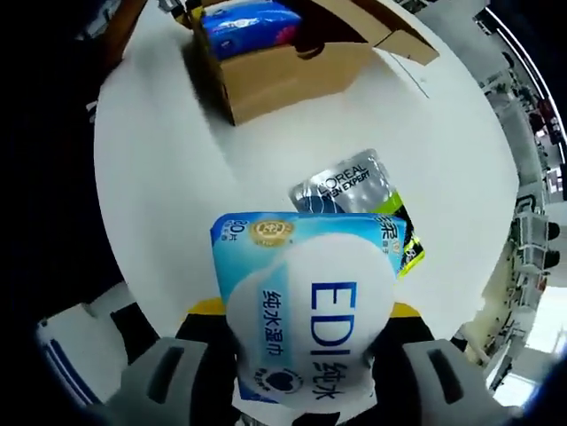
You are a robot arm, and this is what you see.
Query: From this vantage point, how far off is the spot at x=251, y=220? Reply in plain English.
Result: It's 0.075 meters away.
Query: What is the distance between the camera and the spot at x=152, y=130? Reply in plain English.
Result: The spot at x=152, y=130 sits about 0.171 meters away.
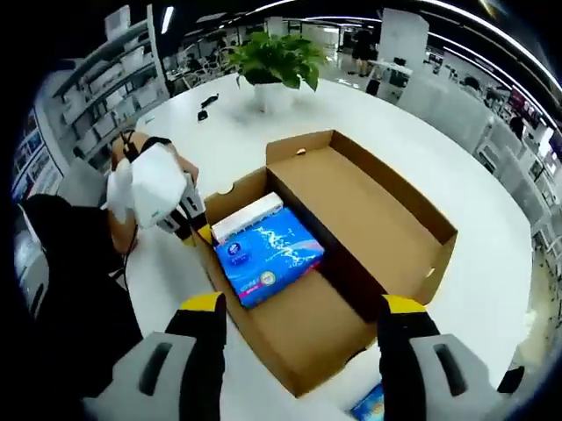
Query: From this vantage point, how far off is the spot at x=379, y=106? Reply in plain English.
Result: It's 0.668 meters away.
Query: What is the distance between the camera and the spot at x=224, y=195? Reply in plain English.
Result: The spot at x=224, y=195 sits about 0.280 meters away.
